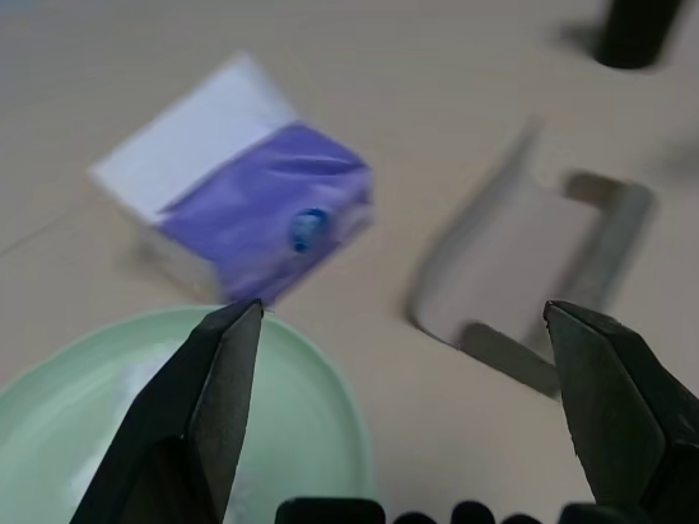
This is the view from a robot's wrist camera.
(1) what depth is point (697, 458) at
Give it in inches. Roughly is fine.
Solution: 3 inches
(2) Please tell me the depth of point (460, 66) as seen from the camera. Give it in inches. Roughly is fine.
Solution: 19 inches
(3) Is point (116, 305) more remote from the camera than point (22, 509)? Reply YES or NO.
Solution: YES
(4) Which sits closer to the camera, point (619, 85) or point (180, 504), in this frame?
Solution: point (180, 504)
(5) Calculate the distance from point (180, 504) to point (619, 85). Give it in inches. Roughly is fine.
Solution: 19 inches
